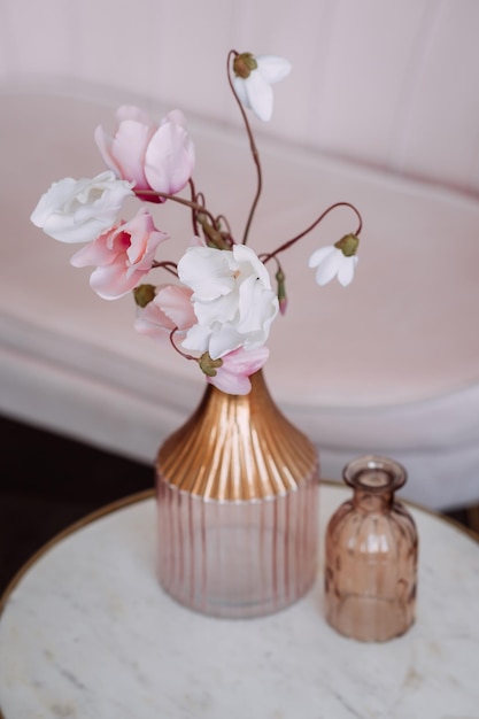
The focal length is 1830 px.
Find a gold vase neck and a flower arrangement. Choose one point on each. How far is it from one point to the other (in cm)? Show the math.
Gold vase neck: at (237, 448), depth ≈ 131.6 cm
Flower arrangement: at (213, 257), depth ≈ 116.3 cm
Offset across the image ≈ 13.0 cm
Depth offset = 131.6 − 116.3 = 15.3 cm
Total distance = √(offset across the image² + depth offset²) = √(13.0² + 15.3²) = 20.1 cm
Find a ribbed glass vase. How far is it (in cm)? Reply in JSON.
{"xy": [237, 507], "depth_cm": 132.4}
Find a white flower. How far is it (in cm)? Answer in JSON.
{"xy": [228, 299], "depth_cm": 116.0}
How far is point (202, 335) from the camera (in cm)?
116.4
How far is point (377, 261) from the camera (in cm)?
177.4
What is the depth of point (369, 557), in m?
1.320
